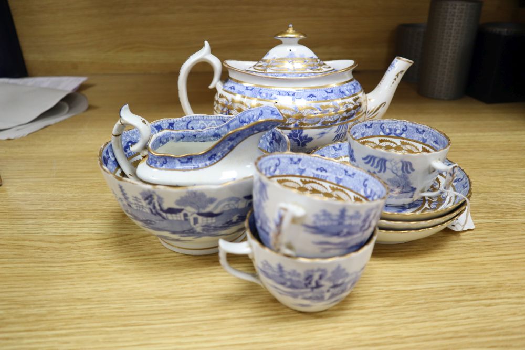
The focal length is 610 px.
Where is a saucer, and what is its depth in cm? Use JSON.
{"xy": [420, 204], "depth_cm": 57.7}
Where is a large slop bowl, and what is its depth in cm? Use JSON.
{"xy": [185, 204], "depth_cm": 47.8}
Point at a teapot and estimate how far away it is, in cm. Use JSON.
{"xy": [297, 90], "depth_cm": 62.2}
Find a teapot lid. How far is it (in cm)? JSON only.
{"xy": [290, 59], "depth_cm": 65.8}
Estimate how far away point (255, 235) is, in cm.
47.0
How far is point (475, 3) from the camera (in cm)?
89.8
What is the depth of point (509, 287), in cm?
50.0
